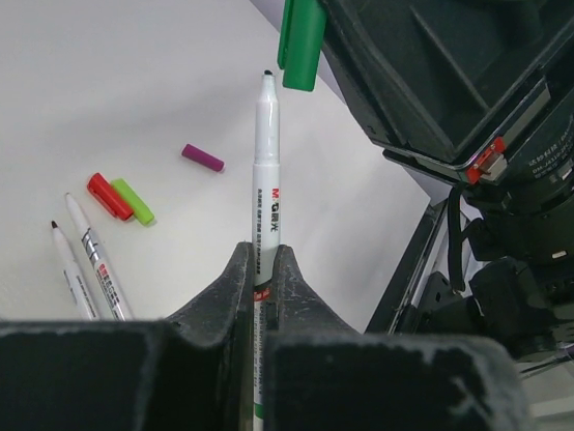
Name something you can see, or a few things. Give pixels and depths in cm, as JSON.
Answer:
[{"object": "green cap", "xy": [303, 24], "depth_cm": 12.8}, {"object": "white pen", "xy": [267, 169], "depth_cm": 13.6}]

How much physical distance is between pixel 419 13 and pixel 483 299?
316mm

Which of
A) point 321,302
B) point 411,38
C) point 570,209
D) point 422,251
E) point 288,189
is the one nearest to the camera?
point 321,302

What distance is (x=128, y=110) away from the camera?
37.4 centimetres

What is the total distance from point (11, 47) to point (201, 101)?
0.577 feet

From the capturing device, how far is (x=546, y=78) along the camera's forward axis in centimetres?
15.9

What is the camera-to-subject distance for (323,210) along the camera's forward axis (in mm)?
469

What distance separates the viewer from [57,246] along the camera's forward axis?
0.271m

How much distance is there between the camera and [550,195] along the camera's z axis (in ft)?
0.648

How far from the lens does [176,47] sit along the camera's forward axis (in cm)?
46.6

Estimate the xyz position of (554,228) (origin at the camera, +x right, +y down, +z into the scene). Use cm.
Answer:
(14.3, 0.7, 21.5)

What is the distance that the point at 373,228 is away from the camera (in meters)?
0.510

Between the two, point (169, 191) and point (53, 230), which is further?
point (169, 191)

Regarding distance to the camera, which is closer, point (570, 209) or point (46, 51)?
point (570, 209)

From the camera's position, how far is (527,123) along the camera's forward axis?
157mm

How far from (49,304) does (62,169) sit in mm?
107

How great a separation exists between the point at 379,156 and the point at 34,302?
49.7 centimetres

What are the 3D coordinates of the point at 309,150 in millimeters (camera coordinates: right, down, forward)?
(28, -82, 516)
